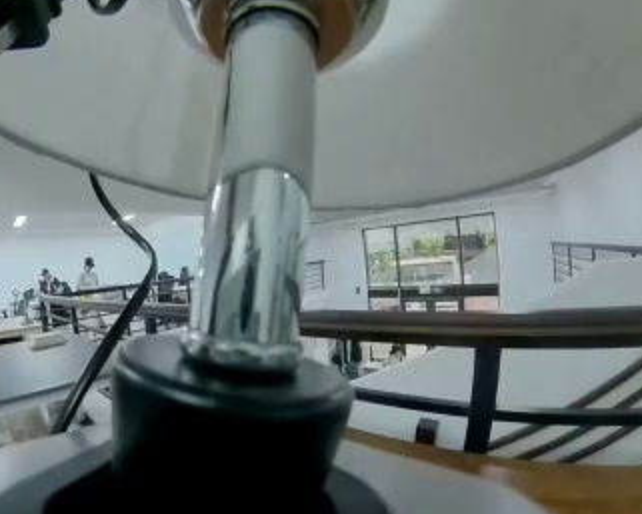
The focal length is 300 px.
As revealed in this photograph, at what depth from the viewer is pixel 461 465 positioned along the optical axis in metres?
0.60

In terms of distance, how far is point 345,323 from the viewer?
0.85 m

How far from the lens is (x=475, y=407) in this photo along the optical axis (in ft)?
2.33

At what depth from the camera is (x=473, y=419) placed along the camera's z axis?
0.71 metres

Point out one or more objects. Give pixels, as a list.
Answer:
- black collar [229, 439]
- chrome stem [249, 247]

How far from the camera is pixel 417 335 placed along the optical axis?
30.37 inches

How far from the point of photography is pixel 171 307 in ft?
4.16
